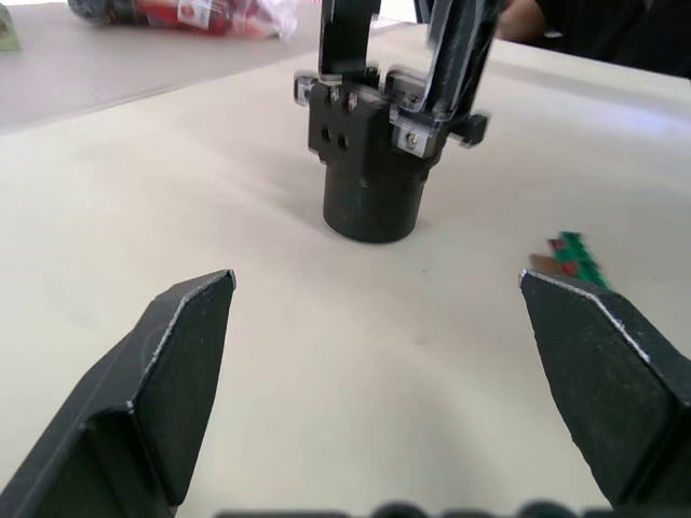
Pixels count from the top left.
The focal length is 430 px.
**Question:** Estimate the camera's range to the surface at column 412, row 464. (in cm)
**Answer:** 12.3 centimetres.

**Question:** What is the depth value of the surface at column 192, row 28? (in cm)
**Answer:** 48.6 centimetres.

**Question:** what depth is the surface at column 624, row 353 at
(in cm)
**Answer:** 6.7 centimetres.

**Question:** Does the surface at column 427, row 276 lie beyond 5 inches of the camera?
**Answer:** Yes.

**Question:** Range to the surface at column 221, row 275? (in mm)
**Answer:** 93 millimetres.

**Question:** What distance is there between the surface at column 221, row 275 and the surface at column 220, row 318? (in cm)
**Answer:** 0.9 centimetres.

